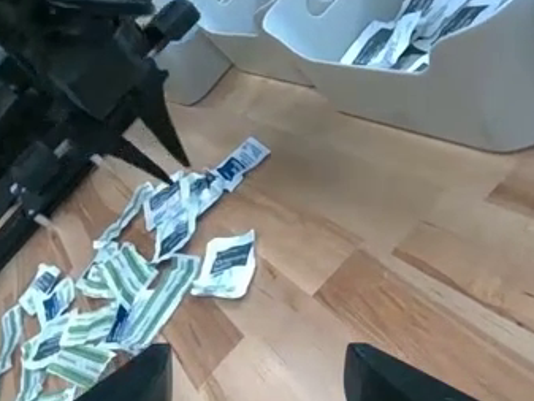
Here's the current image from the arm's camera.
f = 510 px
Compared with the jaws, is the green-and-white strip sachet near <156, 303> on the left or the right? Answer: Left
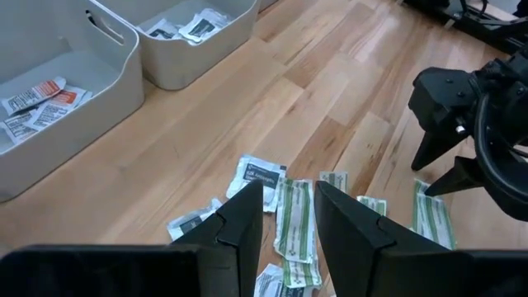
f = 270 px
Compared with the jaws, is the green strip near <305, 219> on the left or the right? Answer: Right
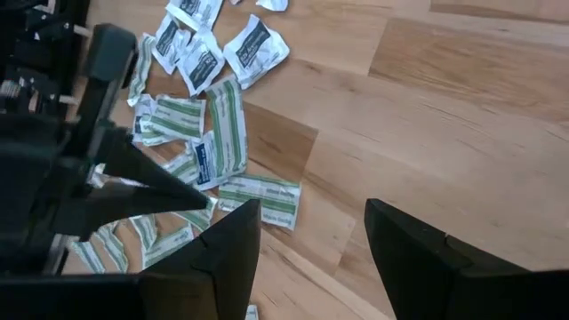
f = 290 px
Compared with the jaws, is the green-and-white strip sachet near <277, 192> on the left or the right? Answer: Left
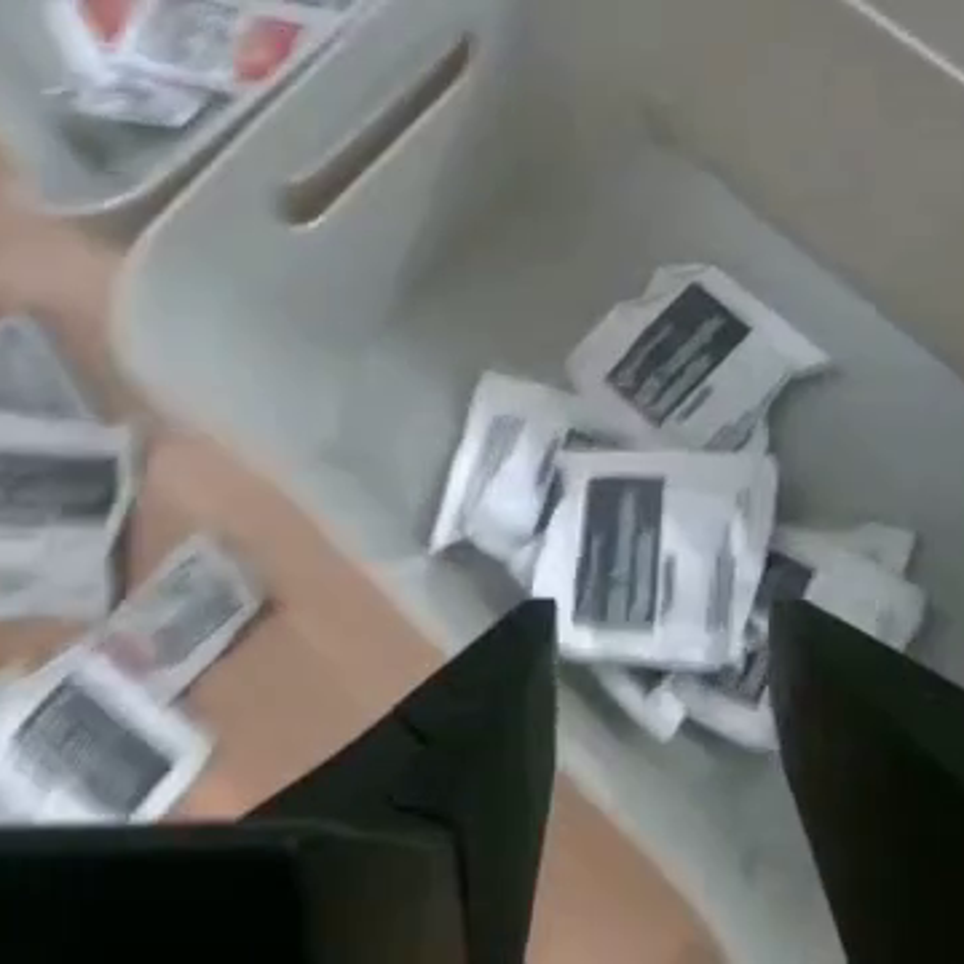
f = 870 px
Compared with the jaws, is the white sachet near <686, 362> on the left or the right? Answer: Right
